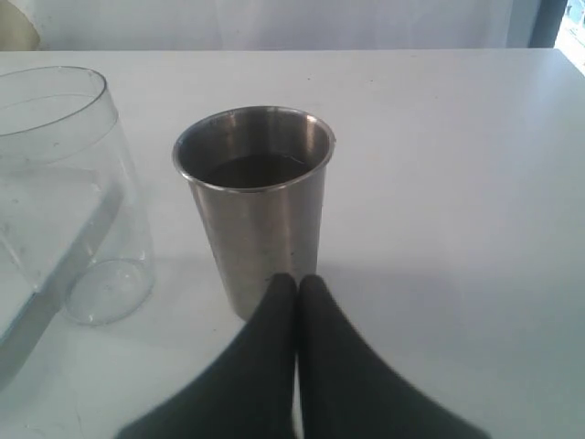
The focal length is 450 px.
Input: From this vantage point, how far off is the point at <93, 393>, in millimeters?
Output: Roughly 272 mm.
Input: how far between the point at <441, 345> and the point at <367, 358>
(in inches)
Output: About 9.1 in, straight-line.
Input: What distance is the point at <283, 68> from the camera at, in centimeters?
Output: It's roughly 64.7 cm from the lens.
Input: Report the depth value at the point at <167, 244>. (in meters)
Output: Approximately 0.369 m.
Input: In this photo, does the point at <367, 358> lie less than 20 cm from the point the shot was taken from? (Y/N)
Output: Y
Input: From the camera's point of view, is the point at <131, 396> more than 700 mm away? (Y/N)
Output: N
